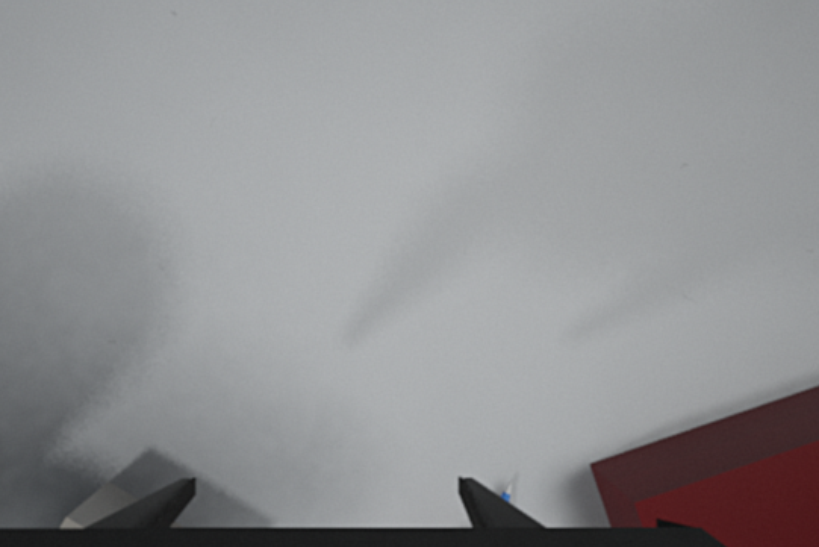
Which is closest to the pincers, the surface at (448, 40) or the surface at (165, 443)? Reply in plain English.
Out of the surface at (448, 40) and the surface at (165, 443), the TCP is closer to the surface at (165, 443).
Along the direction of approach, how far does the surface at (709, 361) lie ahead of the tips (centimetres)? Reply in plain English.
Counting only the direction the gripper points, the surface at (709, 361) is ahead of the jaw tips by 6 centimetres.
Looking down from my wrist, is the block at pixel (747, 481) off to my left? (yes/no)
No
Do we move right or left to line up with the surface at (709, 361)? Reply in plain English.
To line up with the surface at (709, 361), the gripper must shift right.
